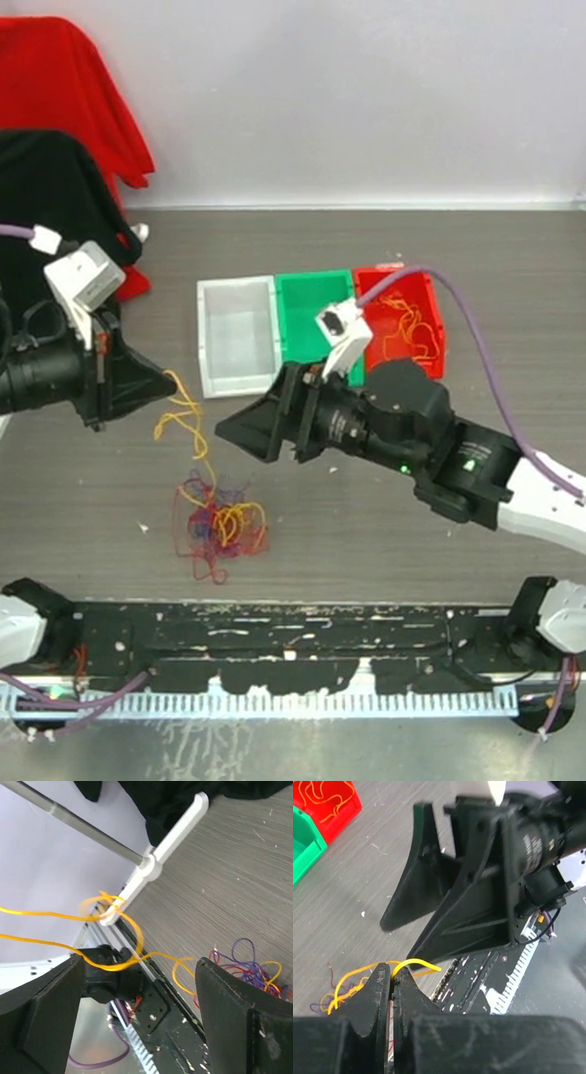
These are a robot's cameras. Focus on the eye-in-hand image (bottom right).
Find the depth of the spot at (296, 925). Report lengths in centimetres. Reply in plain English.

The z-distance from the camera to the spot at (296, 925) is 47.6 centimetres.

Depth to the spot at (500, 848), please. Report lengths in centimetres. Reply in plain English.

The distance from the camera to the spot at (500, 848) is 19.7 centimetres.

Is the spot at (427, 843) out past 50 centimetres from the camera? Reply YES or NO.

NO

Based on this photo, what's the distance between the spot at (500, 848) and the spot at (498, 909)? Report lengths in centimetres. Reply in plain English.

Between the spot at (500, 848) and the spot at (498, 909), the distance is 4.8 centimetres.

